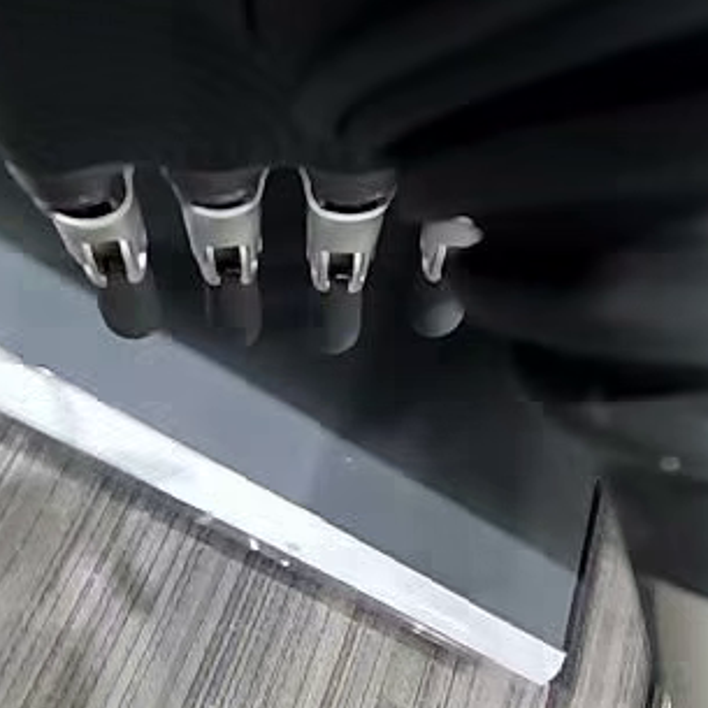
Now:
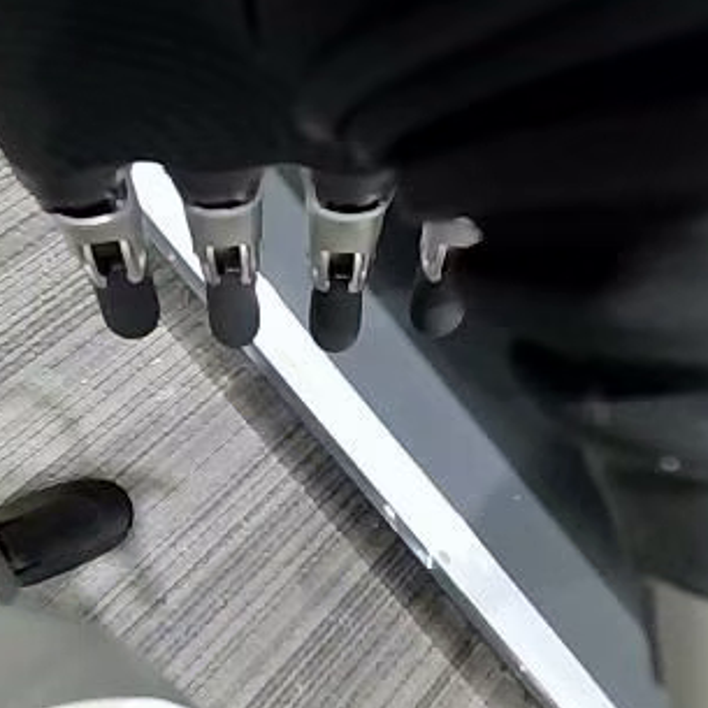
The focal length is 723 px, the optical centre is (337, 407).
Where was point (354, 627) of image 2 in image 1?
[247, 627]
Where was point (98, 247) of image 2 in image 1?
on the gripper
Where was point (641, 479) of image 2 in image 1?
on the gripper
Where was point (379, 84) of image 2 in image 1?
on the gripper
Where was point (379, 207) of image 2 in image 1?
on the gripper
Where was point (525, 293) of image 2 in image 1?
on the gripper
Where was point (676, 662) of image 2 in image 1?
on the gripper
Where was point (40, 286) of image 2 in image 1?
out of view
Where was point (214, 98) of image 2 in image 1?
on the gripper
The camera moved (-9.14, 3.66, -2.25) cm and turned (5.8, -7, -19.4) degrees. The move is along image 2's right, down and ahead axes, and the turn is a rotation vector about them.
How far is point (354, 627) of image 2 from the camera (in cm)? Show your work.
Match in image 1: (247, 627)
Lens distortion: small
Corrected for the turn = (247, 627) rotated by (-5.8, 7, 19.4) degrees = (251, 676)
Shift in x = 251 - 354 = -103 px
Pixels from centre = 251 - 337 = -86 px
Depth = (focal length * move right - pixels from centre * move ahead) / shift = (723 * (-9.14) - (-86) * (-2.25)) / (-103) = (-6608.22 - 193.5) / (-103) = -6801.72 / (-103) = 66.0 cm
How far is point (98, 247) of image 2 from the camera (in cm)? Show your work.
Match in image 1: it moves with the camera, so can't triangulate
Depth by eye ~ 14.6 cm
